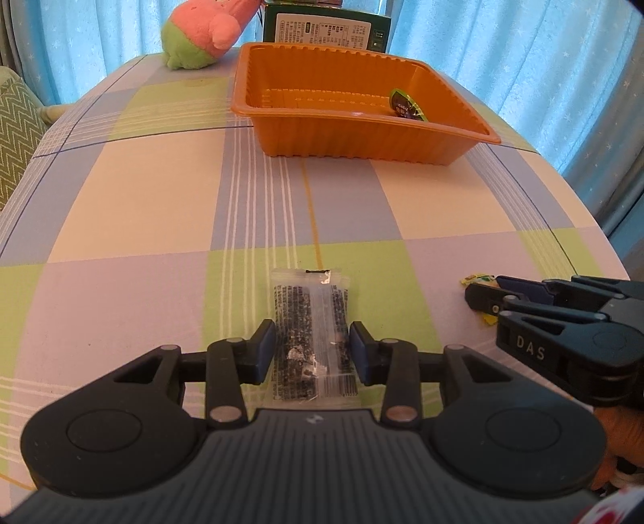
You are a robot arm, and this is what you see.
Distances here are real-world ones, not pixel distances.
distance from the spot at pixel 250,379 to the spot at pixel 215,17 is roughly 52.7 centimeters
The distance between the lens and the spot at pixel 187,109 is 32.4 centimeters.
When the spot at pixel 250,379 and the spot at pixel 98,373 are compared by distance to the camera, the closer is the spot at pixel 250,379.
Comparing the spot at pixel 247,352 and the spot at pixel 408,241, the more distant object is the spot at pixel 408,241.
The range from the camera to the spot at pixel 215,17 is 36.0 centimeters.
The distance from the camera to the spot at pixel 394,302 is 19.6 centimeters.
The segment joining the spot at pixel 187,109 and the spot at pixel 408,241 has a length of 30.7 centimeters.
